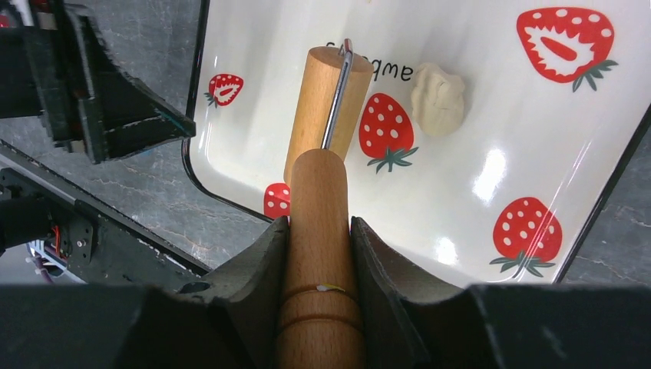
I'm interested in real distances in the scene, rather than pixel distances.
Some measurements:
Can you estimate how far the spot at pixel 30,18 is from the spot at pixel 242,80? 15.6 cm.
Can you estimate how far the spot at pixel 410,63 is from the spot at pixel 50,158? 49.7 cm.
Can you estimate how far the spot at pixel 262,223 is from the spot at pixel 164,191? 13.4 cm.
